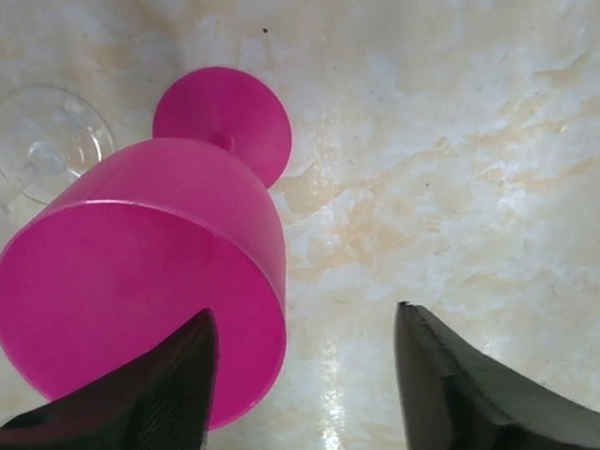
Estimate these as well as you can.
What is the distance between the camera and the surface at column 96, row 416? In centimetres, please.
7.5
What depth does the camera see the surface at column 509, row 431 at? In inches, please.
2.6
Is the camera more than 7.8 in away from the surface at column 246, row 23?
yep
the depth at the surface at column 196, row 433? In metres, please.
0.119
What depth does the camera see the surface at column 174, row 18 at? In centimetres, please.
26.7
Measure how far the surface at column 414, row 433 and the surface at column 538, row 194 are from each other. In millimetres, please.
225
